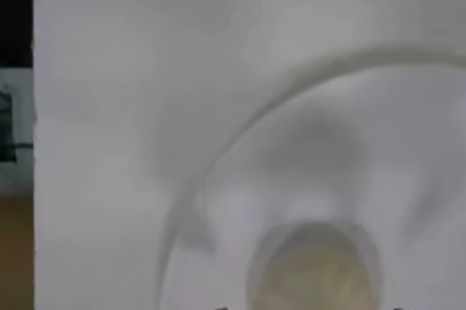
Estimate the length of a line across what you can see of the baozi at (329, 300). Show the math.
True span ≈ 8.2 cm
Edge pixels: (251, 300), (375, 300)
Span in pixels = 375 - 251 = 124 px
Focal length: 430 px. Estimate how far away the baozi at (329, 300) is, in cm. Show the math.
Depth = focal length · true span / span in pixels = 430 · 8.2 / 124 = 28.4 cm
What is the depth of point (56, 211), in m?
0.282
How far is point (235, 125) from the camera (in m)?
0.286
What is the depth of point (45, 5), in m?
0.283
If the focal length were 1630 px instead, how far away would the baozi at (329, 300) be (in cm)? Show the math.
Depth = focal length · true span / span in pixels = 1630 · 8.2 / 124 = 107.8 cm
